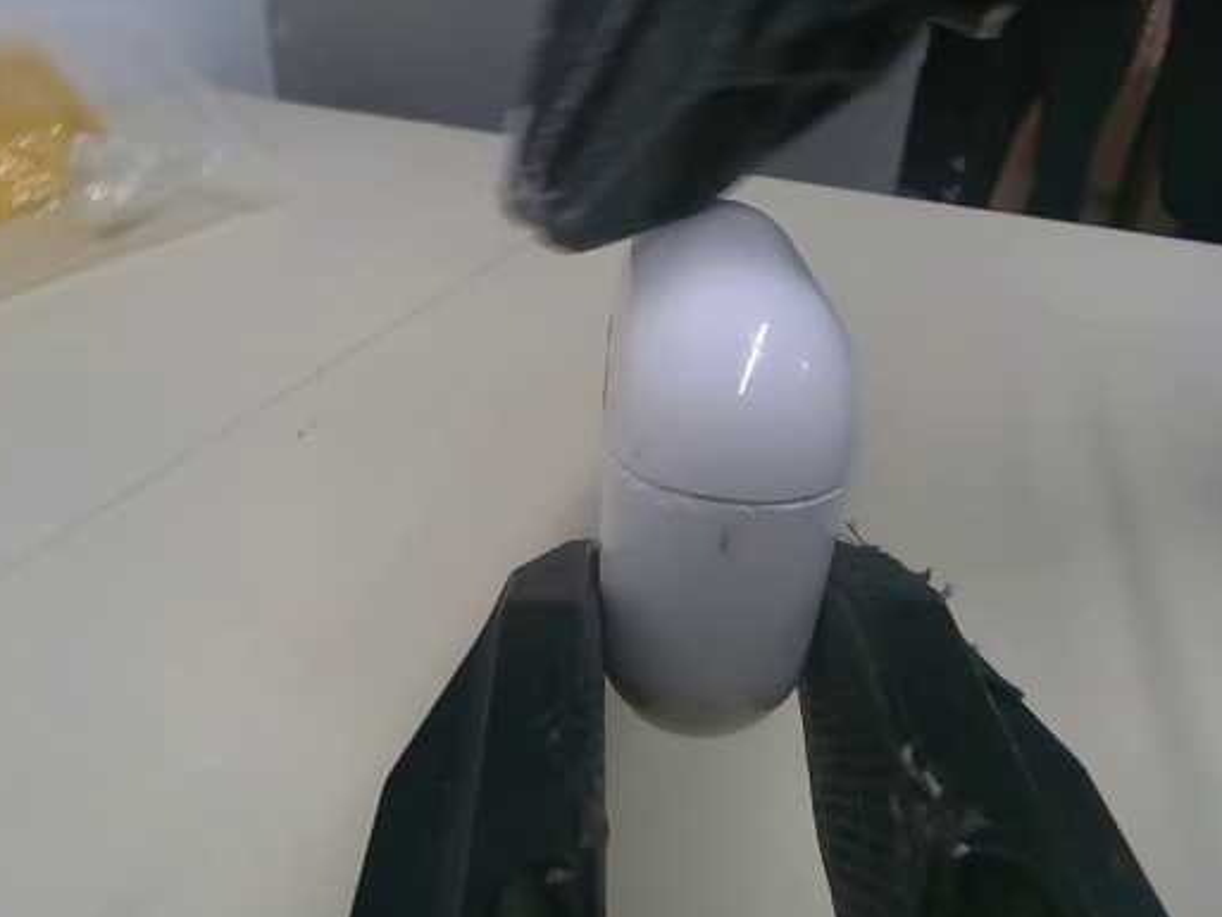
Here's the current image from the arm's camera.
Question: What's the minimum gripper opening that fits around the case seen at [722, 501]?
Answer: about 2.0 cm

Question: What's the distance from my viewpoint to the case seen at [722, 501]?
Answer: about 7.0 cm

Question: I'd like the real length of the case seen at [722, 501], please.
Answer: about 4.7 cm

